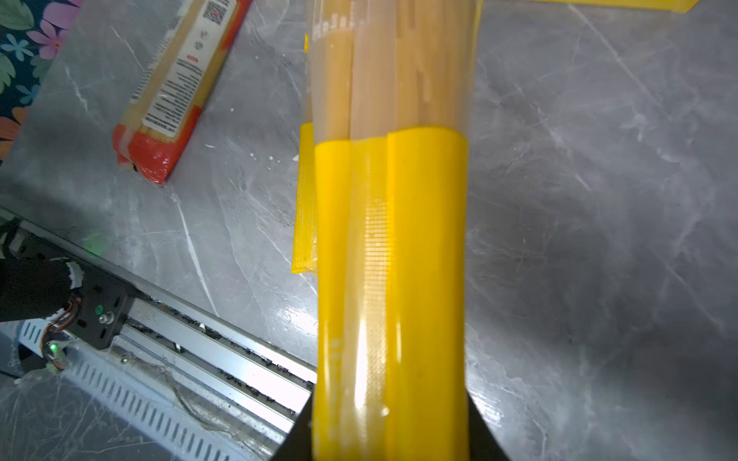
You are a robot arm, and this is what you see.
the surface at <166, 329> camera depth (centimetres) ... 29.8
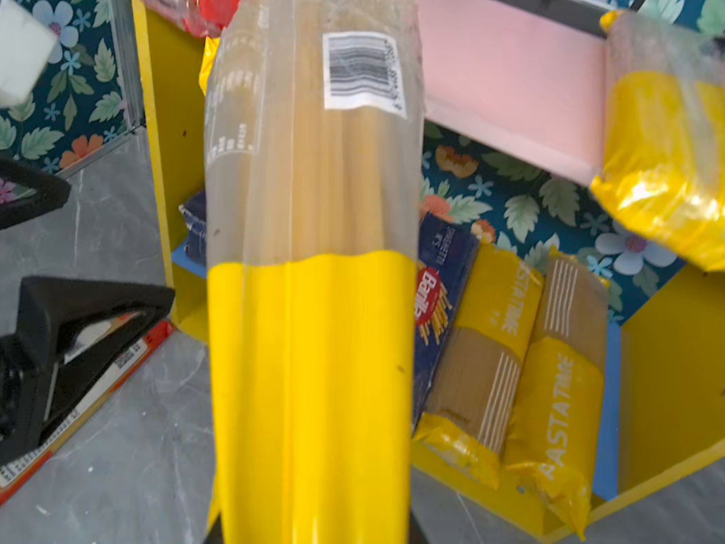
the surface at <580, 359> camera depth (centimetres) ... 48.5
